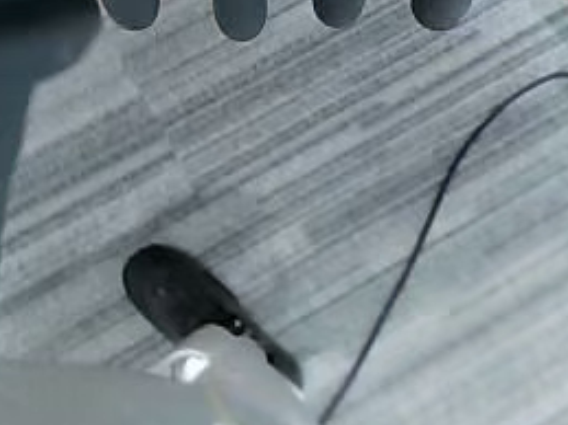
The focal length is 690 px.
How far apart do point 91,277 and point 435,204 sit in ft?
1.032

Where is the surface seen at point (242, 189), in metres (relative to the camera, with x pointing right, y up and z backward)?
(-0.038, 0.021, -0.621)

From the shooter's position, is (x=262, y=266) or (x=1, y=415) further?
(x=262, y=266)

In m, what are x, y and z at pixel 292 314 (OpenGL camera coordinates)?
(0.007, -0.089, -0.611)

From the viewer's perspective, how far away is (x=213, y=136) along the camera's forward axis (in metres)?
0.626

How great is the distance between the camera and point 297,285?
0.614 meters

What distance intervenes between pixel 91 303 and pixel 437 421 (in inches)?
12.35

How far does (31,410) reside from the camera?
0.196 meters

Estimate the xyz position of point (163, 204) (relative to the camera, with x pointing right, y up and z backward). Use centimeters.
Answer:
(-10.9, 0.7, -61.5)

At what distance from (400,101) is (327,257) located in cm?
15.9

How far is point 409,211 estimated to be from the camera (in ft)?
2.064

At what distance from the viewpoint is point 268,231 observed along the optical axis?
61.9 centimetres

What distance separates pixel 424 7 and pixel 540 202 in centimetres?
50.3

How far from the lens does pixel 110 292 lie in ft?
1.977

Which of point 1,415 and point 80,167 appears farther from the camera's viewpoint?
point 80,167

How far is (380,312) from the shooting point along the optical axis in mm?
616

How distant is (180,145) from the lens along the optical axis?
2.043 ft

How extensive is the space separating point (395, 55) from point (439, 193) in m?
0.134

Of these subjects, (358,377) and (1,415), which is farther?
(358,377)

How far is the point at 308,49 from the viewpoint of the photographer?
642mm

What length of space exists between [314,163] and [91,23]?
0.563 m
